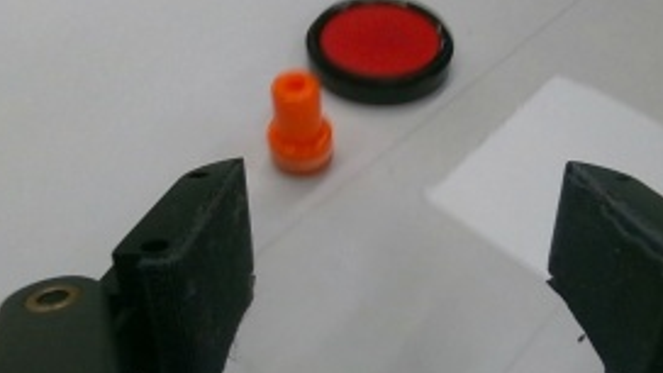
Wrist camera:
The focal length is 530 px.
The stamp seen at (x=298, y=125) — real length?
Approx. 3.9 cm
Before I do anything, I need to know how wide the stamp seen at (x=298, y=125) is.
Approx. 2.4 cm
